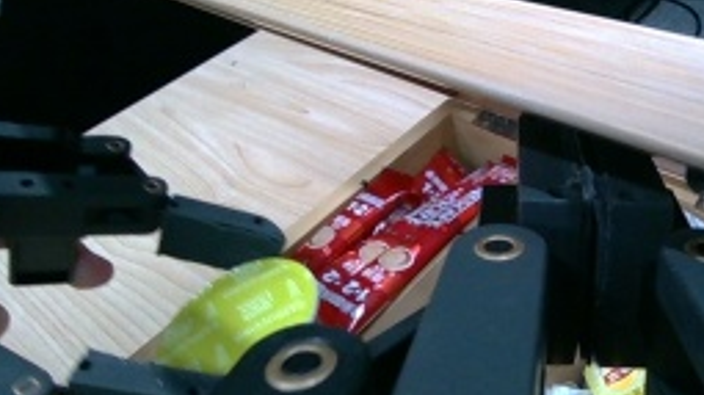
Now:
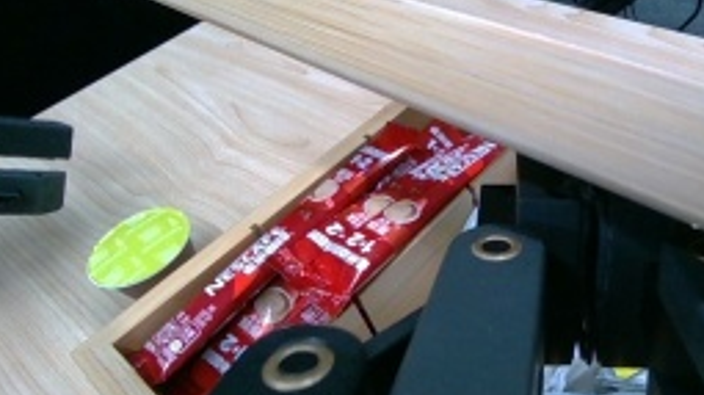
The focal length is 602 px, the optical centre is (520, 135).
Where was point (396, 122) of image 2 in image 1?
[392, 168]
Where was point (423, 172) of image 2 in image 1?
[418, 218]
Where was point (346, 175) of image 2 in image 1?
[343, 222]
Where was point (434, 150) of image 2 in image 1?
[429, 194]
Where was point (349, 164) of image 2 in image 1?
[346, 210]
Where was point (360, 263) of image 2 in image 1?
[355, 310]
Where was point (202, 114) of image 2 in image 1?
[206, 155]
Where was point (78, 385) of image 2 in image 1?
out of view
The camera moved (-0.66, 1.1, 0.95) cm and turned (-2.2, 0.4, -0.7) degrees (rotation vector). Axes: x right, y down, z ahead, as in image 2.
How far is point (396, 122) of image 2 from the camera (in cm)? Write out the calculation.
Same point in image 1: (392, 168)
Lens distortion: small
Corrected for the turn = (392, 168) rotated by (2.2, -0.4, 0.7) degrees = (388, 143)
Shift in y = 143 - 122 = 21 px
Pixels from centre = 143 - 135 = 8 px
Depth = (focal length * move down - pixels from centre * move ahead) / shift = (602 * 1.1 - 8 * 0.95) / 21 = (662.2 - 7.6) / 21 = 654.6 / 21 = 31.2 cm
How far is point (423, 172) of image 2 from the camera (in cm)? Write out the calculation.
Same point in image 1: (418, 218)
Lens distortion: small
Corrected for the turn = (418, 218) rotated by (2.2, -0.4, 0.7) degrees = (413, 193)
Shift in y = 193 - 172 = 21 px
Pixels from centre = 193 - 135 = 58 px
Depth = (focal length * move down - pixels from centre * move ahead) / shift = (602 * 1.1 - 58 * 0.95) / 21 = (662.2 - 55.1) / 21 = 607.1 / 21 = 28.9 cm
